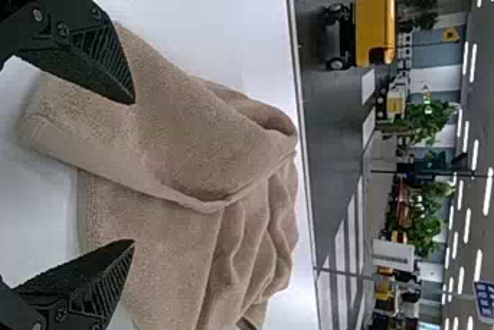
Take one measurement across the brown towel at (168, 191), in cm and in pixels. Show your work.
Real size ≈ 22.7 cm
Edges: (85, 245), (286, 115)
Size in pixels = sqrt((286 - 85)^2 + (245 - 115)^2) = 239 px
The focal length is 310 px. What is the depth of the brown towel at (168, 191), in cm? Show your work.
Depth = focal length * real size / size in pixels = 310 * 22.7 / 239 = 29.4 cm
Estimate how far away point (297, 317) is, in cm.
64.7
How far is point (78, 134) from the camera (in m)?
0.214
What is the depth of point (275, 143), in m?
0.304
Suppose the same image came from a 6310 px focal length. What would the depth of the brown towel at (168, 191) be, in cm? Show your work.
Depth = focal length * real size / size in pixels = 6310 * 22.7 / 239 = 599.3 cm
